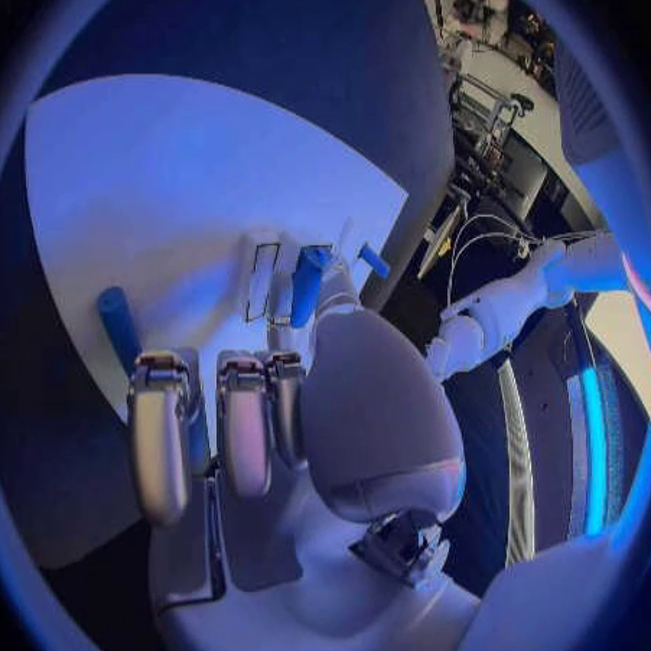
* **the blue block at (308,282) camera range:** 14 cm
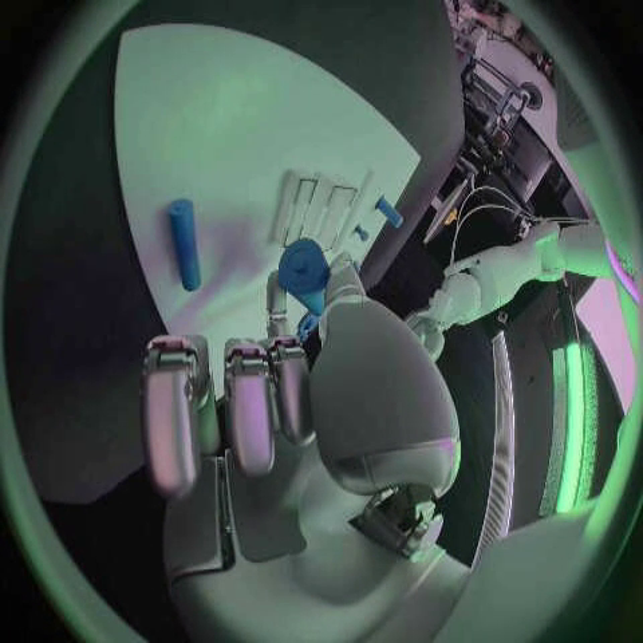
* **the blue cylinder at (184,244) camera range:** 8 cm
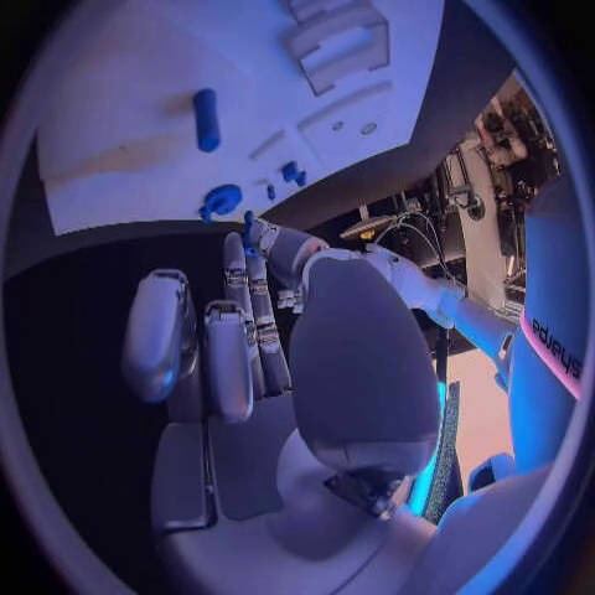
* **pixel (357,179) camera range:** 35 cm
